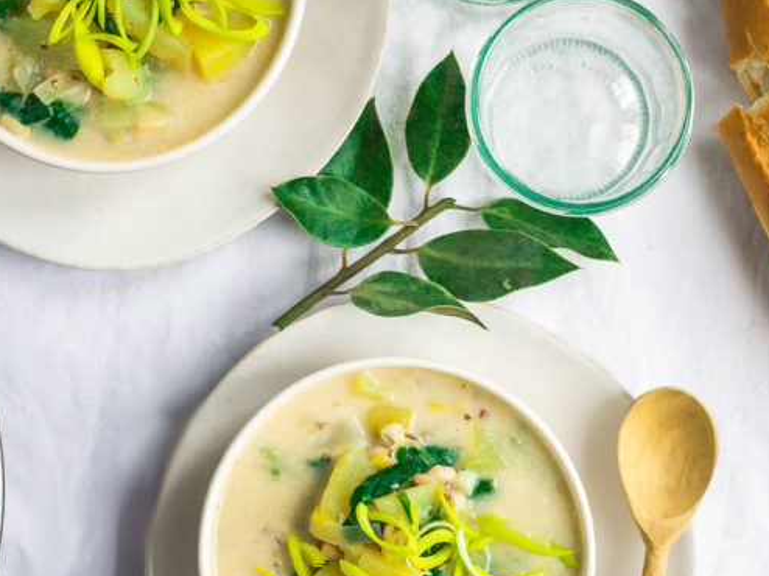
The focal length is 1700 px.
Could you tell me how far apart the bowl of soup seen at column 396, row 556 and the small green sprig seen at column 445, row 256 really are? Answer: ~12.4 centimeters
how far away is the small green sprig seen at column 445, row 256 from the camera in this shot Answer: ~66.1 centimeters
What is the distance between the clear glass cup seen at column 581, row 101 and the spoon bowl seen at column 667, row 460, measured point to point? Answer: ~15.4 centimeters
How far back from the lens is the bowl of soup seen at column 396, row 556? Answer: ~61.3 centimeters
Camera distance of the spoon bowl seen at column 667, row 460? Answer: ~66.3 centimeters
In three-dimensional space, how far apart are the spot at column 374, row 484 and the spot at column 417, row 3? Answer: ~20.2 centimeters
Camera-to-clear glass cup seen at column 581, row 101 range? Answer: ~70.2 centimeters
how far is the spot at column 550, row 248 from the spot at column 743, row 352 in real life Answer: ~10.7 centimeters
